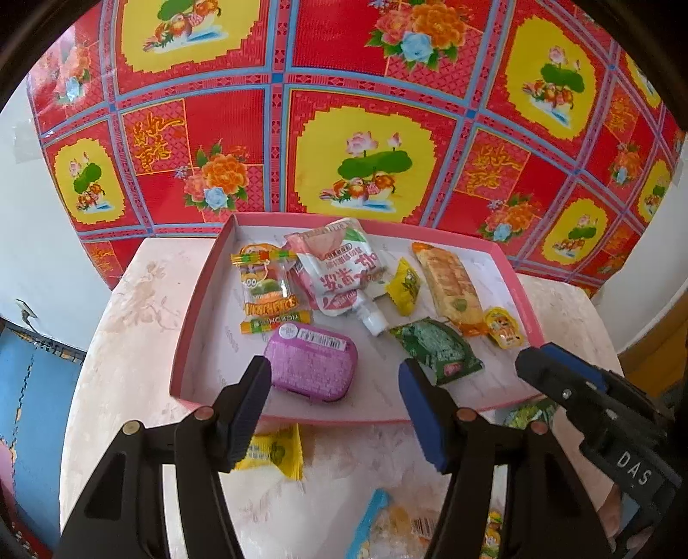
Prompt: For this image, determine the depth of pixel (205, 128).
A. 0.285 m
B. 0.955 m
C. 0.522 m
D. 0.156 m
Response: D

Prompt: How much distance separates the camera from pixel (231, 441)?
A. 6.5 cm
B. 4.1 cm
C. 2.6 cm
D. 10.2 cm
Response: A

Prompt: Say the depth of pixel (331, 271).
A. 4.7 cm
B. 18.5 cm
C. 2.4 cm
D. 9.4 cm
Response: B

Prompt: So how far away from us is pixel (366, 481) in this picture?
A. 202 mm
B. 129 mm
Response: B

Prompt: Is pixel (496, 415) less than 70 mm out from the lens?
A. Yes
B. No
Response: B

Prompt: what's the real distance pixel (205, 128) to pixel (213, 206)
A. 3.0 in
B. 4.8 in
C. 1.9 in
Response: A

